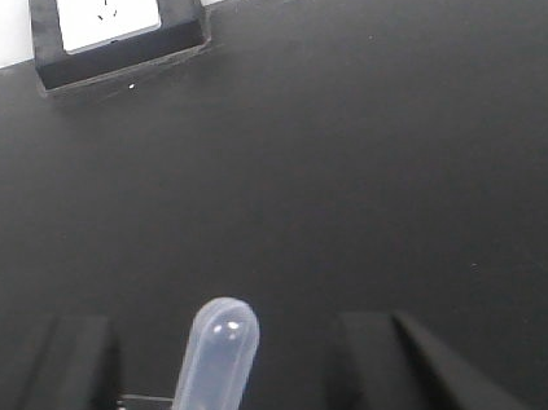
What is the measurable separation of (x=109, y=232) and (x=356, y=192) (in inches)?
5.67

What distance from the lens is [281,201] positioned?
1.155 feet

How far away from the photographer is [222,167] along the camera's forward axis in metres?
0.392

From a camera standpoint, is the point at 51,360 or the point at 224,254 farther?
the point at 224,254

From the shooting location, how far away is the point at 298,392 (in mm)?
254

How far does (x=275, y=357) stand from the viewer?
0.889ft

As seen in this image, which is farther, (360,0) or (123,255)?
(360,0)

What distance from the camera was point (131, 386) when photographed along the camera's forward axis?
0.277 metres

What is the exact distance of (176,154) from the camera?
41.7cm

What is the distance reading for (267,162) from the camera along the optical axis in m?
0.383

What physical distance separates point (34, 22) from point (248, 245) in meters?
0.355

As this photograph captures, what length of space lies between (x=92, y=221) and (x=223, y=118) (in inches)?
4.68

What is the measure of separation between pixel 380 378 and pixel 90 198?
1.095 feet

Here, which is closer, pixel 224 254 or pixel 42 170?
pixel 224 254

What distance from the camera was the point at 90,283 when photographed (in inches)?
13.19

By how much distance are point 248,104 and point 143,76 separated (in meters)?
0.123

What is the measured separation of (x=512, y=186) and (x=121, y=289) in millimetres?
200

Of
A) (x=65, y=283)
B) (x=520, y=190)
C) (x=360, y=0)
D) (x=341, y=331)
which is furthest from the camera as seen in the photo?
(x=360, y=0)

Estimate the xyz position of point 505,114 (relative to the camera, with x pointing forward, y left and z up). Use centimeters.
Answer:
(36.3, -12.7, 5.0)

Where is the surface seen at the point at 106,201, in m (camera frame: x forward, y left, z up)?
(0.392, 0.105, 0.002)

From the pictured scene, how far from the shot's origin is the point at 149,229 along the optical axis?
1.183 ft

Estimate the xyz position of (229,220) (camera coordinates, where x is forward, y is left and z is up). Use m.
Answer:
(0.350, 0.024, -0.009)

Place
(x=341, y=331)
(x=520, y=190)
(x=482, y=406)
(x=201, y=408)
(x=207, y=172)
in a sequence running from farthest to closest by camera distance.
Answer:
1. (x=207, y=172)
2. (x=520, y=190)
3. (x=201, y=408)
4. (x=341, y=331)
5. (x=482, y=406)
